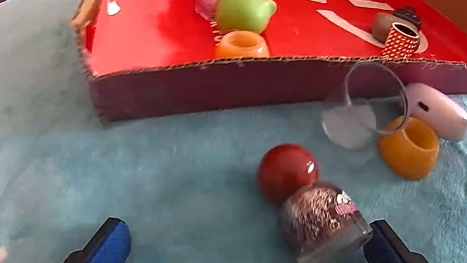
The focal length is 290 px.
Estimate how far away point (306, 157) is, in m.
0.113
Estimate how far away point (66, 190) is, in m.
0.119
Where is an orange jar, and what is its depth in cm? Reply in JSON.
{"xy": [240, 43], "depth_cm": 17.6}
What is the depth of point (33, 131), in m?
0.141
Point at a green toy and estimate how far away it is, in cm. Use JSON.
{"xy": [243, 8], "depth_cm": 18.8}
